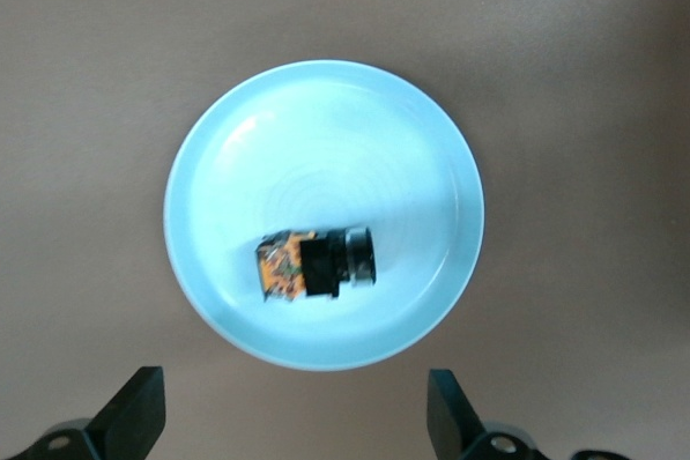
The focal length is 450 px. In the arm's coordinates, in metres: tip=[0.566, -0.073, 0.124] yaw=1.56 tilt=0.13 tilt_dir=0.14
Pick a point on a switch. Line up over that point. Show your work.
Switch: at (316, 265)
Where the gripper would land: (302, 296)
Error right in the image ~ 0.008 m
Error up in the image ~ 0.019 m
Image right, in the arm's axes = (cos(yaw), sin(yaw)) = (cos(1.56), sin(1.56)) = (0.011, 1.000)
Image up, in the arm's axes = (-sin(yaw), cos(yaw)) = (-1.000, 0.011)
Move = error right * image right + error up * image up = 0.008 * (0.011, 1.000) + 0.019 * (-1.000, 0.011) = (-0.019, 0.008) m
Target = tip + move = (0.566, -0.073) + (-0.019, 0.008) = (0.547, -0.065) m
Length of the move = sqrt((-0.019)**2 + 0.008**2) = 0.021 m
Lined up already (within 0.02 m)? 0.021 >= 0.02, so no
